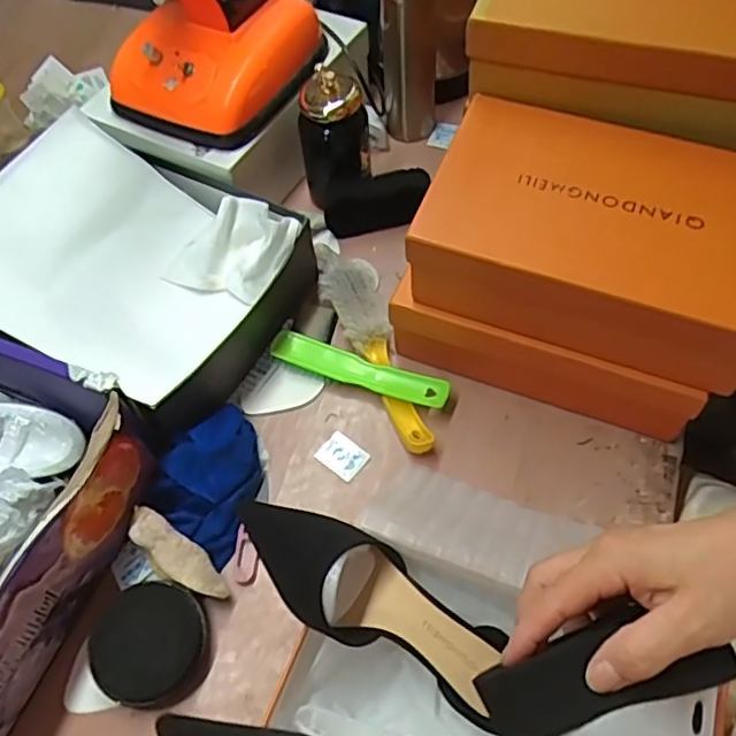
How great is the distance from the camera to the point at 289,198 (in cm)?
86.0

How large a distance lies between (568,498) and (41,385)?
19.02 inches

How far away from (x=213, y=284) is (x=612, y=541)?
48.5cm

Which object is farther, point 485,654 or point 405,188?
point 405,188

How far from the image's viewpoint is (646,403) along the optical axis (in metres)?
0.60

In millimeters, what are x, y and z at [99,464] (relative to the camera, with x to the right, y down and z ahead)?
(-211, 75, 528)

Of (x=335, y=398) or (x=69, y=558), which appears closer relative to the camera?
(x=69, y=558)

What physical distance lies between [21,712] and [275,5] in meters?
0.73

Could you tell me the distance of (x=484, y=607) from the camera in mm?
534

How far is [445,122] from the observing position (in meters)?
0.88

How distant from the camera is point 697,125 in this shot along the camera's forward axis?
1.869ft

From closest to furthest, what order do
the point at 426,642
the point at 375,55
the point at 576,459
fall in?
the point at 426,642, the point at 576,459, the point at 375,55

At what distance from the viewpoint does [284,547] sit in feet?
1.57

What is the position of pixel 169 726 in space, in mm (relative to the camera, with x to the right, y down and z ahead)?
(-79, 143, 269)

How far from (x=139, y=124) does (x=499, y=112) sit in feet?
1.31

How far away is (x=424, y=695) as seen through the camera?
524mm

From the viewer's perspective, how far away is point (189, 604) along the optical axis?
0.57m

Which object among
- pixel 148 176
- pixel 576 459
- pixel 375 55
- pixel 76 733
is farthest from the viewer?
pixel 375 55

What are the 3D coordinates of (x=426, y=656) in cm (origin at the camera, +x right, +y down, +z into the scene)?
(4.2, 20.9, 48.9)

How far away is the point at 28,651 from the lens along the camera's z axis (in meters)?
0.52

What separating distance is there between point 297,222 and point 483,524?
336 millimetres

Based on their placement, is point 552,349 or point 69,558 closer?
point 69,558

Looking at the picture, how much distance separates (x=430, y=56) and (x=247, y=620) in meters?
0.68
